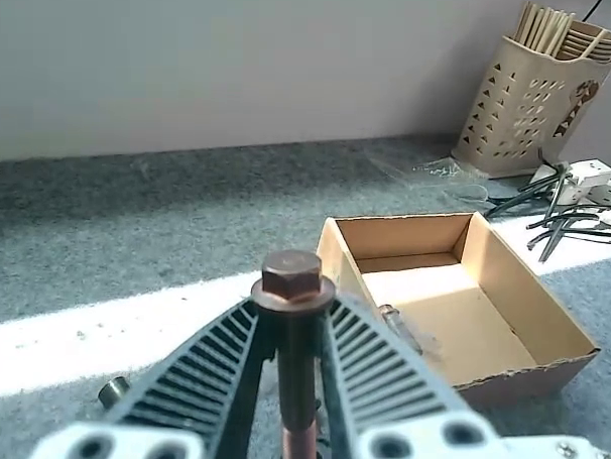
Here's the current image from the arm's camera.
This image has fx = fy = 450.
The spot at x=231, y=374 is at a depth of 0.09 metres.
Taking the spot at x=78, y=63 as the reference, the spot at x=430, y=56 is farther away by 0.17 metres.
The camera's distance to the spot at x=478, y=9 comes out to 0.55 metres.
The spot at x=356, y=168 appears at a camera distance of 0.54 metres.
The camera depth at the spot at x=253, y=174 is 0.49 metres.
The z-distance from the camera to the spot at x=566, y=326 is 0.33 metres.
